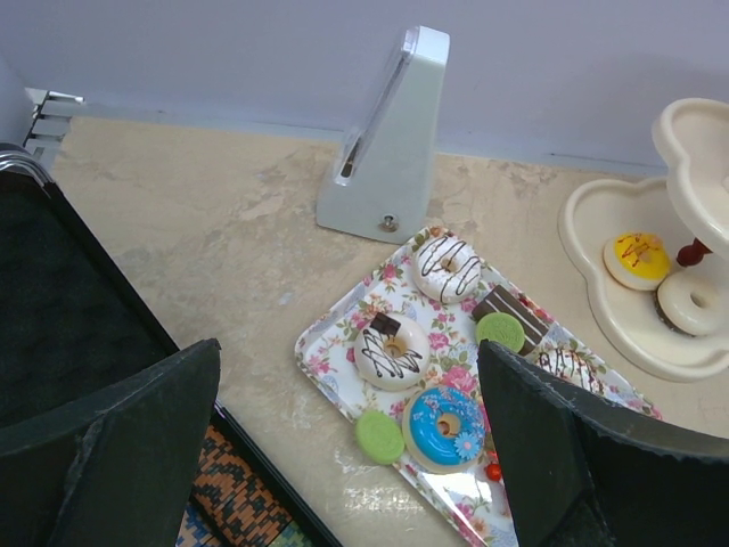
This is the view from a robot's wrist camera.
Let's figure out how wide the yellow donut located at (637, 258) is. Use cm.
7.3 cm.
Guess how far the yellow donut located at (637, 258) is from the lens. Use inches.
18.6 in.
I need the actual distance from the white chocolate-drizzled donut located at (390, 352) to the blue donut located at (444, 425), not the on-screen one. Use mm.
74 mm.
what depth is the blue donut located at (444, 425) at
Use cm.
35.8 cm.
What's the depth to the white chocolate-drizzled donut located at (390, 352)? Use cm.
38.1 cm.
